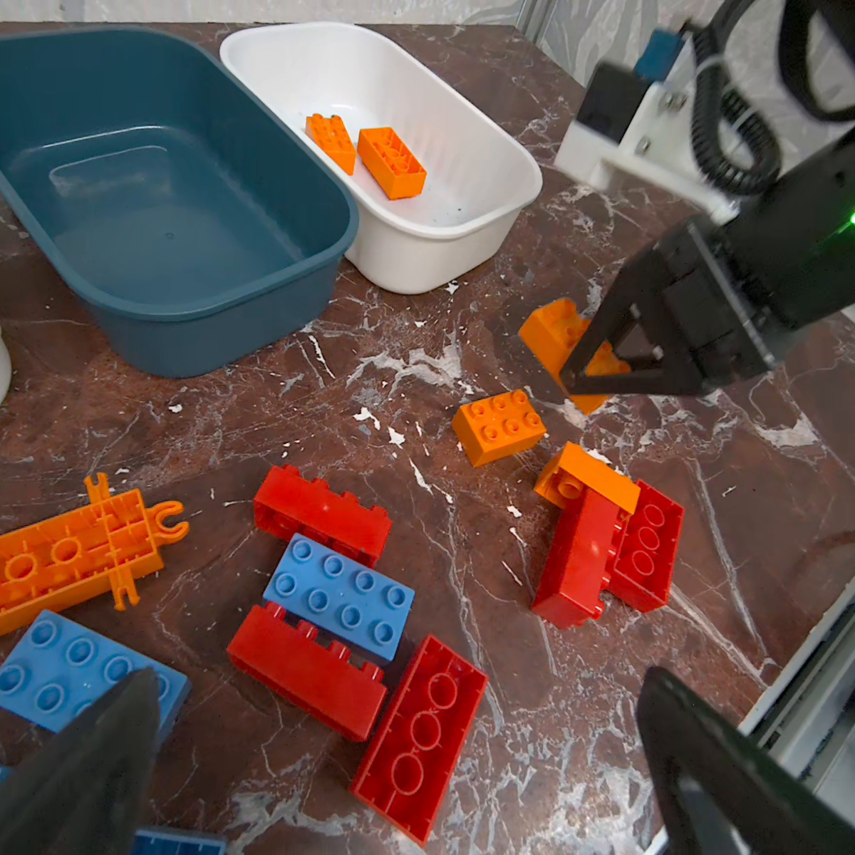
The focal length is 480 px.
> Is it untrue that the blue brick seen at (330, 589) is not left of the glossy studded orange brick seen at (501, 429)?
yes
> Viewing this photo on a small screen that starts at the top and scrolls down, which of the blue brick seen at (330, 589) or the glossy studded orange brick seen at (501, 429) comes into view last?
the blue brick
> If x runs from the photo's left edge rightward, is the blue brick seen at (330, 589)'s x minus the glossy studded orange brick seen at (501, 429)'s x positive?
no
